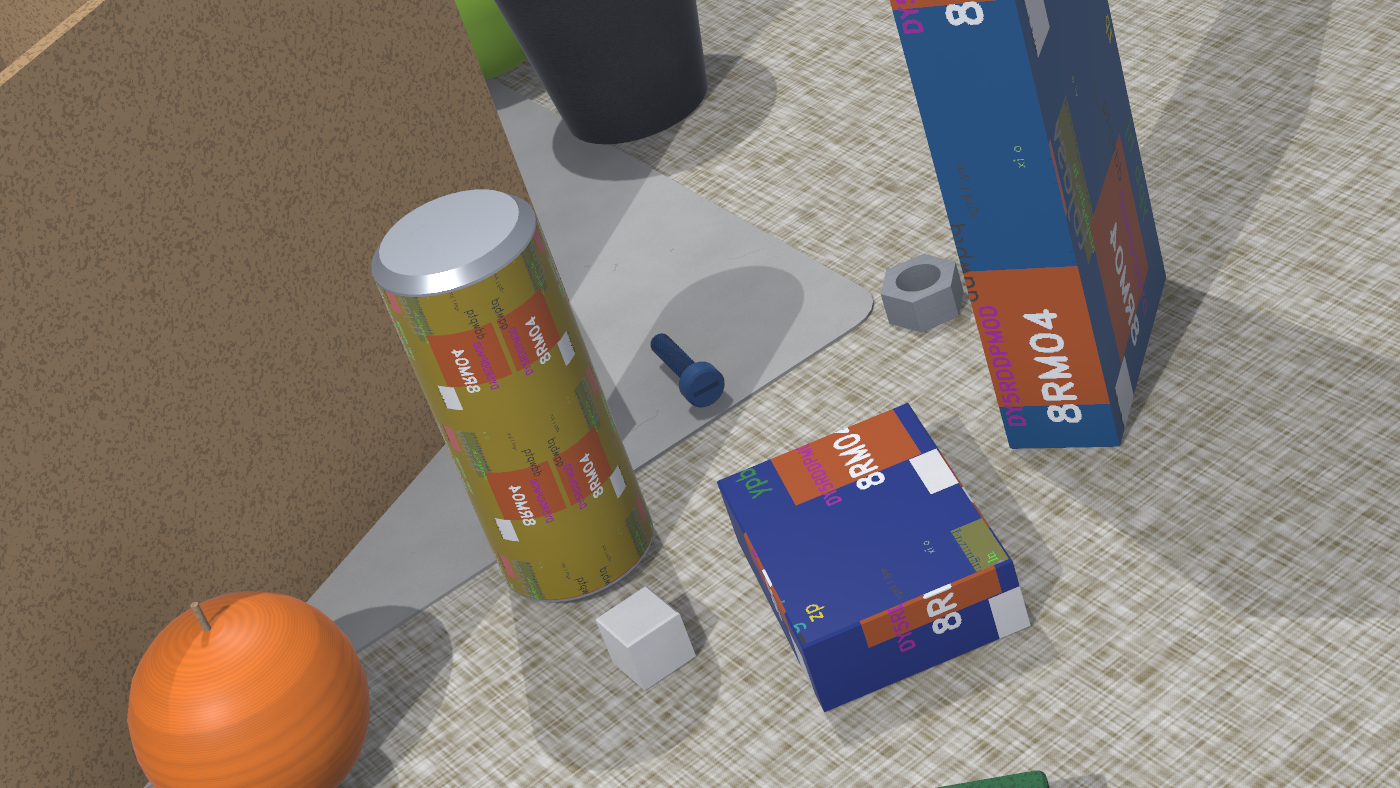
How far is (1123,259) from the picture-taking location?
821 millimetres

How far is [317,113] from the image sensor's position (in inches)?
33.15

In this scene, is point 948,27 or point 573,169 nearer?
point 948,27

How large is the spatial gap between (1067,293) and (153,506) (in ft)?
0.972

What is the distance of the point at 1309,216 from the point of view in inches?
34.68

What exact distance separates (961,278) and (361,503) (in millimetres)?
230

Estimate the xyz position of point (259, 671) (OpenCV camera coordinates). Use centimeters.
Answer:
(-13.0, 8.2, 74.2)

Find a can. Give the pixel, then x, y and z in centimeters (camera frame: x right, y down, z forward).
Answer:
(514, 393), at (-5.7, 0.0, 77.0)

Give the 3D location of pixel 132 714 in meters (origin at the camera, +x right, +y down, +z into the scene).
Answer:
(-0.171, 0.097, 0.757)

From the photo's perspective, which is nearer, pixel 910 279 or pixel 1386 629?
pixel 1386 629

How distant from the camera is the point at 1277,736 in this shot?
0.693 m

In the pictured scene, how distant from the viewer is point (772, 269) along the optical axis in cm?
94.8

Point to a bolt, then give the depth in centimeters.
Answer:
(691, 374), 88.2 centimeters

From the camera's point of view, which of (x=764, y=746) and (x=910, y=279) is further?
(x=910, y=279)

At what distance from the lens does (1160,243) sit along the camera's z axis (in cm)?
89.3

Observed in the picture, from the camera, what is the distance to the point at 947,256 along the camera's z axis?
924 mm

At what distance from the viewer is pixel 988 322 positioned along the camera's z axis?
793 millimetres

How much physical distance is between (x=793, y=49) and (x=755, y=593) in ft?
1.155

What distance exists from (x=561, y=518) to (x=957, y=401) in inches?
5.80
